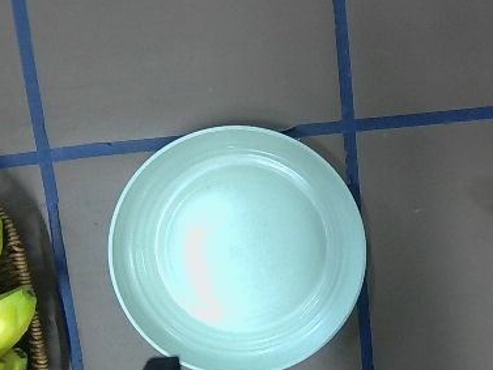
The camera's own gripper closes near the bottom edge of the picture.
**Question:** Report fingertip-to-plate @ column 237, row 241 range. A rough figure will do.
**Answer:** Approx. 337 millimeters.

